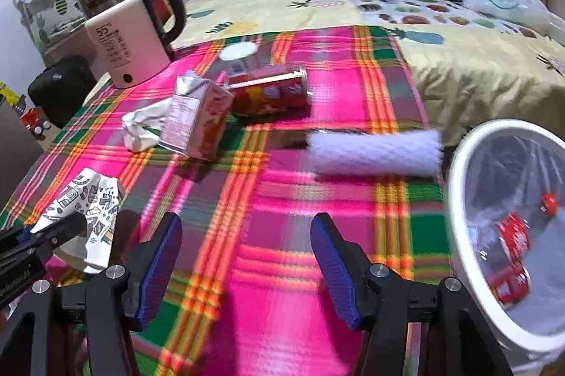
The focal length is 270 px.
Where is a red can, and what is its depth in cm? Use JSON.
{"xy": [277, 88], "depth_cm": 25.7}
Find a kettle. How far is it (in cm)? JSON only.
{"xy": [122, 25], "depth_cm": 39.5}
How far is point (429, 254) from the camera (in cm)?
14.3
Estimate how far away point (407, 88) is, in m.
0.266
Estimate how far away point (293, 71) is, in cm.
25.4
